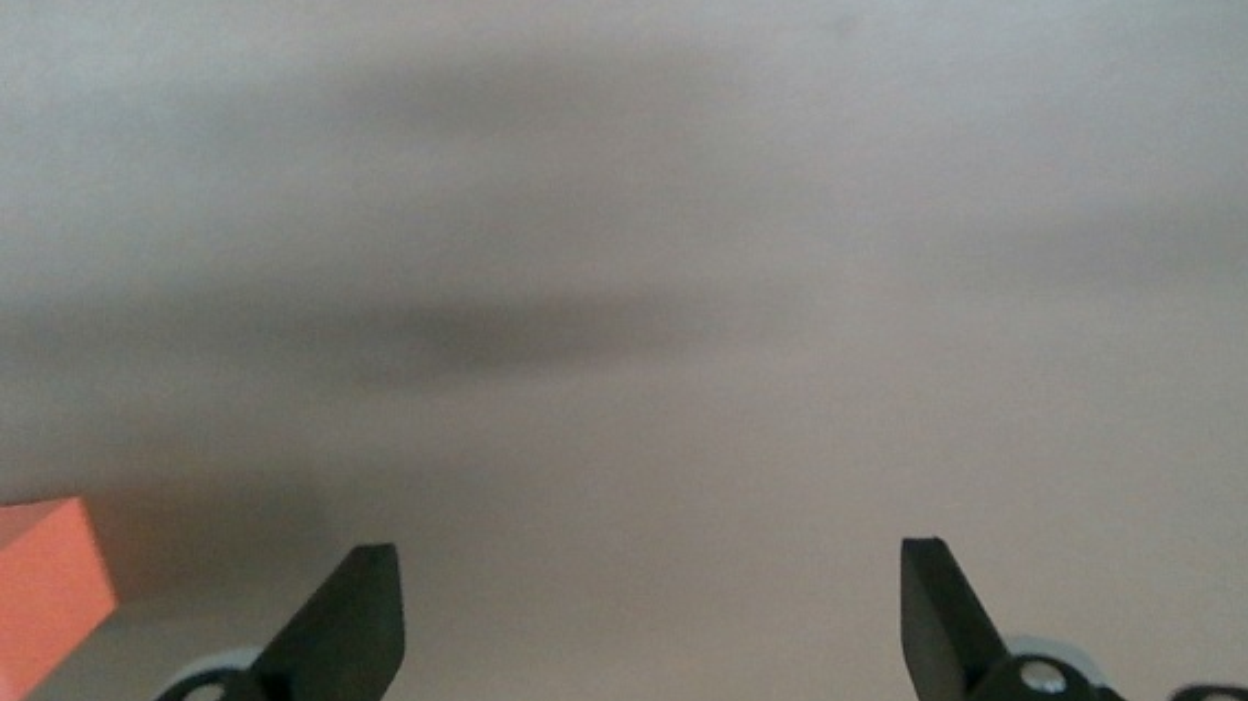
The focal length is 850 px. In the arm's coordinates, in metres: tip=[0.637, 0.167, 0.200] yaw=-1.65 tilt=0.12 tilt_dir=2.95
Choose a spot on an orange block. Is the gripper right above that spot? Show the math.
Orange block: at (56, 587)
Where the gripper would land: (685, 268)
Offset right in the picture ≈ -0.281 m
Offset up in the picture ≈ -0.137 m
Picture right, in the arm's axes = (cos(yaw), sin(yaw)) = (cos(-1.65), sin(-1.65)) = (-0.079, -0.997)
Picture up, in the arm's axes = (-sin(yaw), cos(yaw)) = (0.997, -0.079)
Move = offset right × picture right + offset up × picture up = -0.281 × (-0.079, -0.997) + (-0.137) × (0.997, -0.079) = (-0.114, 0.291) m
New position = tip + move = (0.637, 0.167) + (-0.114, 0.291) = (0.523, 0.458) m
Length of the move = √((-0.114)² + 0.291²) = 0.313 m
Lined up (within 0.02 m)? 0.313 ≥ 0.02, so no
